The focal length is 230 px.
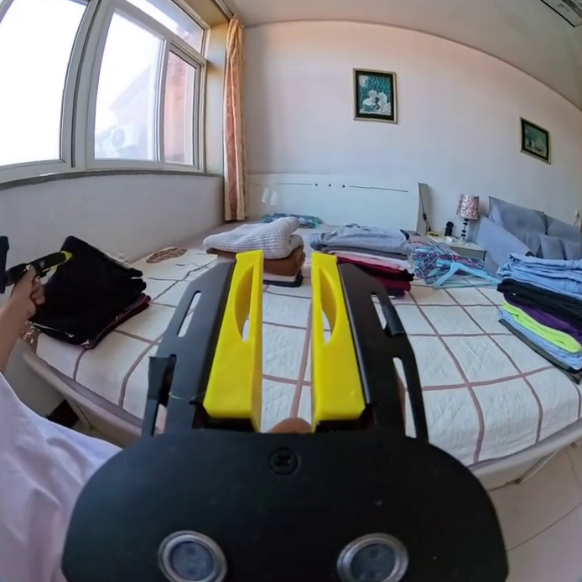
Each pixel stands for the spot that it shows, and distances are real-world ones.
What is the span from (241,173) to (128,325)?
1947 mm

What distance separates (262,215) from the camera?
248.0cm

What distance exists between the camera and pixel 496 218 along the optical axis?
1.73m

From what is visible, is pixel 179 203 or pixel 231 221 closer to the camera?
pixel 179 203

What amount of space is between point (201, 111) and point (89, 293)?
7.723 feet

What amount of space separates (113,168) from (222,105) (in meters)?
1.54

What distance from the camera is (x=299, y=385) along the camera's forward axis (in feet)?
1.40

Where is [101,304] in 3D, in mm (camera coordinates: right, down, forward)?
(-520, 40, 523)

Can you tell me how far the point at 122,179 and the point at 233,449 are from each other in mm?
1453

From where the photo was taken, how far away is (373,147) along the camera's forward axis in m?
2.05

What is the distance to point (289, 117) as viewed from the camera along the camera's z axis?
206.7 centimetres

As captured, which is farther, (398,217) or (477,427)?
(398,217)

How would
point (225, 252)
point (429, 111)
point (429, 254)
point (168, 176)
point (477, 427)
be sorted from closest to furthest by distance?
point (477, 427), point (225, 252), point (429, 254), point (168, 176), point (429, 111)

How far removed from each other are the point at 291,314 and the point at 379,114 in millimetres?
2399

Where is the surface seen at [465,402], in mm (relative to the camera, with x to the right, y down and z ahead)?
(348, 223, 364)

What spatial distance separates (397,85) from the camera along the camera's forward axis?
5.652 feet

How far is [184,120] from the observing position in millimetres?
1878

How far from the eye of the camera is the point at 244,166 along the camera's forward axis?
2147 millimetres

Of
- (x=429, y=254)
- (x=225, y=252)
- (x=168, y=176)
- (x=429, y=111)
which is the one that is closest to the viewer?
(x=225, y=252)

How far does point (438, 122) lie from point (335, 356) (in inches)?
113.79

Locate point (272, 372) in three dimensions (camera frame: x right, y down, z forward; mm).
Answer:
(-38, 165, 459)

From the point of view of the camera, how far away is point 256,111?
207.6cm
